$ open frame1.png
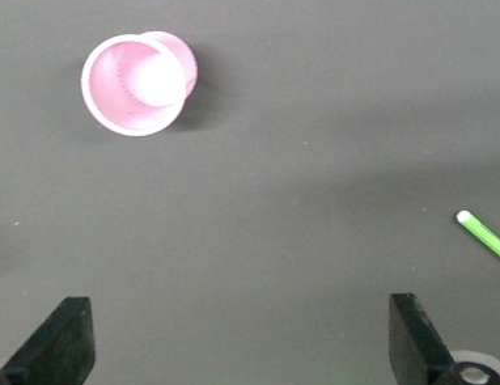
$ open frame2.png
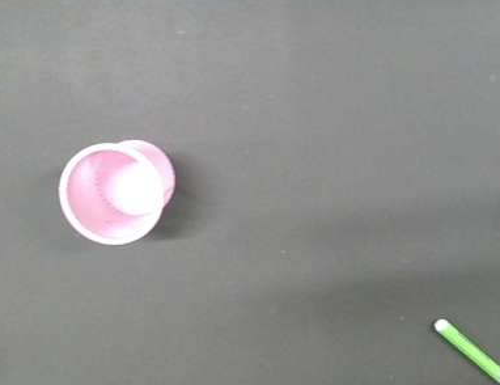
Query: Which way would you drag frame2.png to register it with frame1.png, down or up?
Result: Up
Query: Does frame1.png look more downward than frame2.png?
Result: Yes
